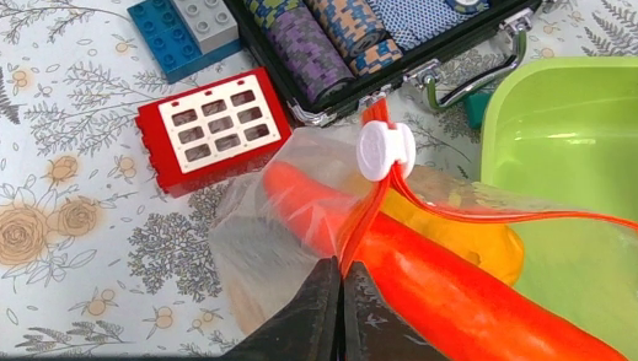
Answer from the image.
the surface at column 177, row 221 observed depth - 394 mm
the surface at column 63, row 187 depth estimate - 396 mm
depth at the surface at column 122, row 161 - 404 mm
distance camera to the surface at column 114, row 128 - 412 mm
range to the surface at column 203, row 252 - 389 mm
range to the surface at column 605, row 179 - 423 mm
the surface at column 465, row 170 depth (from camera) - 423 mm
